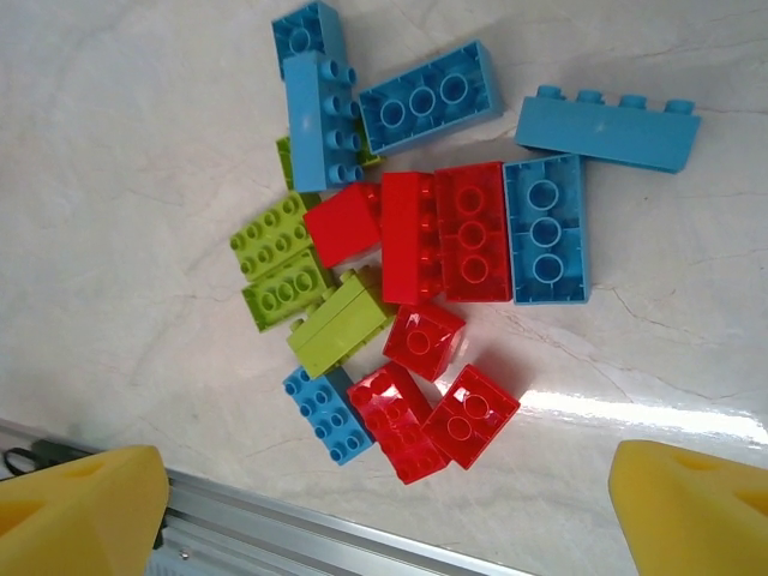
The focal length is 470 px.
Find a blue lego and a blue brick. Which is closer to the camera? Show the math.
Blue lego: at (628, 135), depth ≈ 17.6 cm
Blue brick: at (449, 95), depth ≈ 21.6 cm
Depths: 17.6 < 21.6
Closer to the camera: blue lego
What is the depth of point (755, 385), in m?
0.196
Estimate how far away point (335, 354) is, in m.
0.258
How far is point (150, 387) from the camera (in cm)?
39.4
